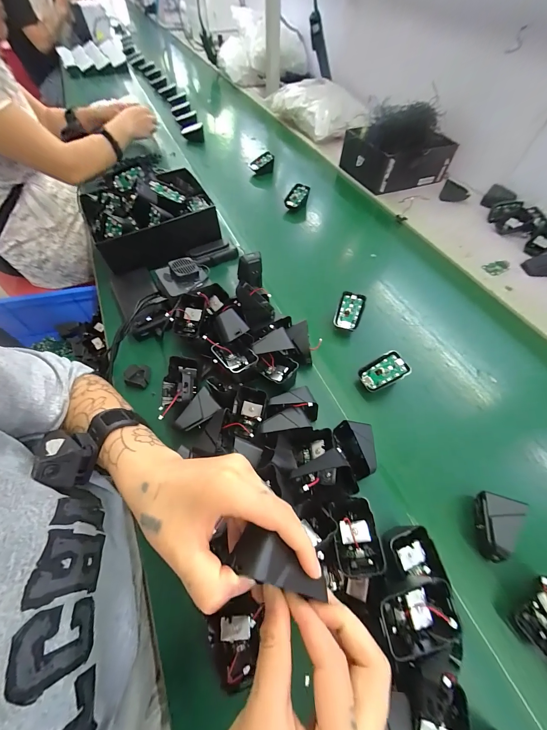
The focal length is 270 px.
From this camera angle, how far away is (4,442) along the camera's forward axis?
0.215 m

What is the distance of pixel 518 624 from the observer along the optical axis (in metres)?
0.277

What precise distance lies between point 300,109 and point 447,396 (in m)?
1.088

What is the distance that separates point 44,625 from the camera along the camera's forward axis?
0.581 ft

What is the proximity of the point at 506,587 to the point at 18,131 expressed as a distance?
47.15 inches

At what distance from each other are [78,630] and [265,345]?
0.329m

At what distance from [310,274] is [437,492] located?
1110 millimetres

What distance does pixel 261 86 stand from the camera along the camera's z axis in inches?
49.92

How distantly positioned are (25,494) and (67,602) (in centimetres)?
8.4

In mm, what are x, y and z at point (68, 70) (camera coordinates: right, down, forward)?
(-1005, -1441, 1336)

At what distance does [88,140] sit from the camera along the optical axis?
2.353 feet

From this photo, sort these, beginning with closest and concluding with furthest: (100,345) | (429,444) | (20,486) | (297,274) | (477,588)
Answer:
(20,486) < (477,588) < (429,444) < (100,345) < (297,274)

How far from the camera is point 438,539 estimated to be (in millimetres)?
331

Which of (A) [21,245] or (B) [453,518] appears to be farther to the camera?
(A) [21,245]

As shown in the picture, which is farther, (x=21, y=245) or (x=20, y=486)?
(x=21, y=245)

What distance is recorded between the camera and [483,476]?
0.359 metres

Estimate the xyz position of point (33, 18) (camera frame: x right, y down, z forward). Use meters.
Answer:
(-1.421, -2.048, 1.618)

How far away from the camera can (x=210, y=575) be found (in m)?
0.160

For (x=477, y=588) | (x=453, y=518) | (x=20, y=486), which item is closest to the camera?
(x=20, y=486)

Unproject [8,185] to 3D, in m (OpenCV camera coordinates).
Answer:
(-0.683, -0.463, 0.705)

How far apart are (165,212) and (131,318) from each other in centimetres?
22.0

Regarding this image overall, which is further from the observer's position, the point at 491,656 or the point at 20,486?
the point at 491,656

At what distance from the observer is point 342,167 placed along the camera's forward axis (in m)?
0.857
